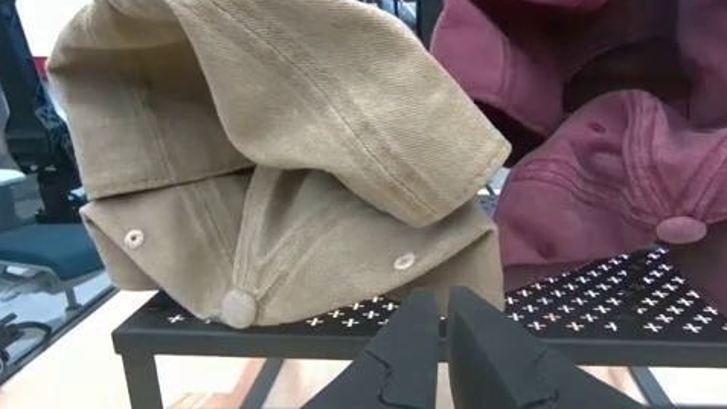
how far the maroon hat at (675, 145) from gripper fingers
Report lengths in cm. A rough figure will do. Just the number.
16
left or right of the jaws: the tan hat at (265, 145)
left
